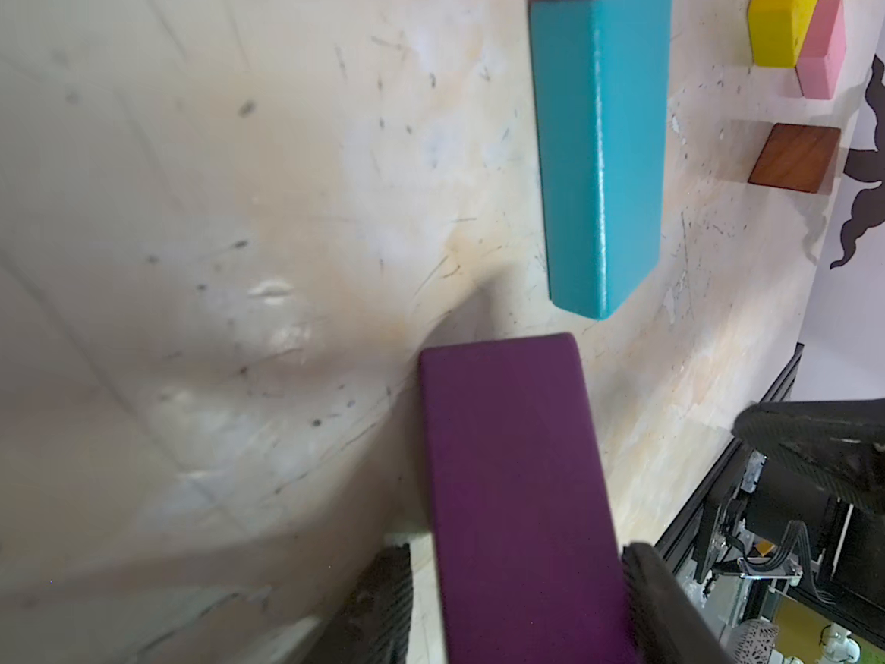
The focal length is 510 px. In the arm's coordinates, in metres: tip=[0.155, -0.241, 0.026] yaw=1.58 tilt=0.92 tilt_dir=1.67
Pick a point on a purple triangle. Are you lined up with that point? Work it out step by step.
Purple triangle: pixel (522, 536)
Where the gripper would land, going straight down: (433, 525)
Error right in the picture ≈ -0.004 m
Error up in the picture ≈ 0.018 m (measured in the arm's xy plane; from this camera angle, the point appears below the landing spot)
Picture right, in the arm's axes = (cos(yaw), sin(yaw)) = (cos(1.58), sin(1.58)) = (-0.009, 1.000)
Picture up, in the arm's axes = (-sin(yaw), cos(yaw)) = (-1.000, -0.009)
Move = error right * picture right + error up * picture up = -0.004 * (-0.009, 1.000) + 0.018 * (-1.000, -0.009) = (-0.018, -0.004) m
Target = tip + move = (0.155, -0.241) + (-0.018, -0.004) = (0.137, -0.245) m
Distance to move = sqrt((-0.018)^2 + (-0.004)^2) = 0.018 m
Lined up (within 0.02 m)? 0.018 < 0.02, so yes
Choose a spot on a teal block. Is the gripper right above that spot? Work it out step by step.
Teal block: pixel (602, 142)
Where the gripper would land, going straight down: (433, 525)
Error right in the picture ≈ 0.033 m
Error up in the picture ≈ 0.071 m
Picture right, in the arm's axes = (cos(yaw), sin(yaw)) = (cos(1.58), sin(1.58)) = (-0.009, 1.000)
Picture up, in the arm's axes = (-sin(yaw), cos(yaw)) = (-1.000, -0.009)
Move = error right * picture right + error up * picture up = 0.033 * (-0.009, 1.000) + 0.071 * (-1.000, -0.009) = (-0.071, 0.032) m
Target = tip + move = (0.155, -0.241) + (-0.071, 0.032) = (0.084, -0.209) m
Distance to move = sqrt((-0.071)^2 + 0.032^2) = 0.078 m
Lined up (within 0.02 m)? 0.078 >= 0.02, so no
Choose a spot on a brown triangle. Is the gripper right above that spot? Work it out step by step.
Brown triangle: pixel (795, 157)
Where the gripper would land, going straight down: (433, 525)
Error right in the picture ≈ 0.226 m
Error up in the picture ≈ 0.044 m
Picture right, in the arm's axes = (cos(yaw), sin(yaw)) = (cos(1.58), sin(1.58)) = (-0.009, 1.000)
Picture up, in the arm's axes = (-sin(yaw), cos(yaw)) = (-1.000, -0.009)
Move = error right * picture right + error up * picture up = 0.226 * (-0.009, 1.000) + 0.044 * (-1.000, -0.009) = (-0.046, 0.226) m
Target = tip + move = (0.155, -0.241) + (-0.046, 0.226) = (0.109, -0.015) m
Distance to move = sqrt((-0.046)^2 + 0.226^2) = 0.231 m
Lined up (within 0.02 m)? 0.231 >= 0.02, so no
